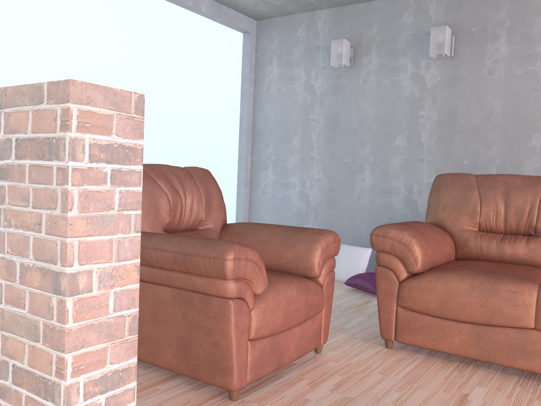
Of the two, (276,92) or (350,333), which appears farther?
(276,92)

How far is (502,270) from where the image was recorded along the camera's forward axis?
260 centimetres

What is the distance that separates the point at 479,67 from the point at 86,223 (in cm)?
376

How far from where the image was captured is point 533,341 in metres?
2.30

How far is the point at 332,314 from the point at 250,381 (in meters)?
1.42

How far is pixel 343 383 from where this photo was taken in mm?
2207

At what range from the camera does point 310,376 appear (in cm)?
227

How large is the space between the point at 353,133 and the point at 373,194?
23.2 inches

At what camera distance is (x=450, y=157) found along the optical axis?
4189 millimetres

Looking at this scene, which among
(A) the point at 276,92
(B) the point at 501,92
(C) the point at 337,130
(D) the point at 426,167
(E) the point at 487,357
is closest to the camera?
(E) the point at 487,357

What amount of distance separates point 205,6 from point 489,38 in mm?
2417

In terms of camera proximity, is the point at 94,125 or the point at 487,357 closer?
the point at 94,125

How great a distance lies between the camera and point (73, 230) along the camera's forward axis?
1072 millimetres

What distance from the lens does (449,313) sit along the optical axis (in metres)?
2.48

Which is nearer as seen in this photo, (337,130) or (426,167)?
(426,167)

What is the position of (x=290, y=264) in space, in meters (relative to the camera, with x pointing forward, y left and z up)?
(2.49, -0.10, -0.30)

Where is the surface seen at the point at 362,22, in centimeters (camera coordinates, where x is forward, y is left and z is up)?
(460, -83, 161)

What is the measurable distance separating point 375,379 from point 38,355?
1567 mm

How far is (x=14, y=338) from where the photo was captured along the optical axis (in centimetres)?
118

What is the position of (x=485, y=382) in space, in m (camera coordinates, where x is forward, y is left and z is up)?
(2.30, -0.97, -0.81)

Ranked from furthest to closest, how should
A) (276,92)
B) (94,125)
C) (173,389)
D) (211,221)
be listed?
(276,92) → (211,221) → (173,389) → (94,125)

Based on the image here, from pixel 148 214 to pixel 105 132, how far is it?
1.28m

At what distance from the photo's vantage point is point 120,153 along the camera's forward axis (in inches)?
45.8
